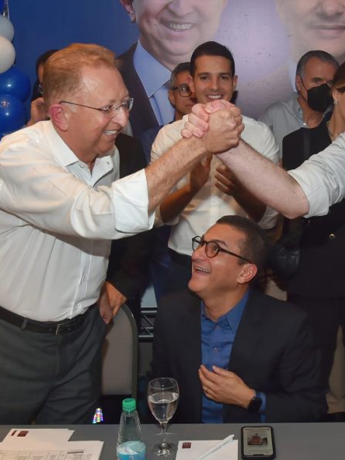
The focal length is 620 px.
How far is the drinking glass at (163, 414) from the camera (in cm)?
184.0
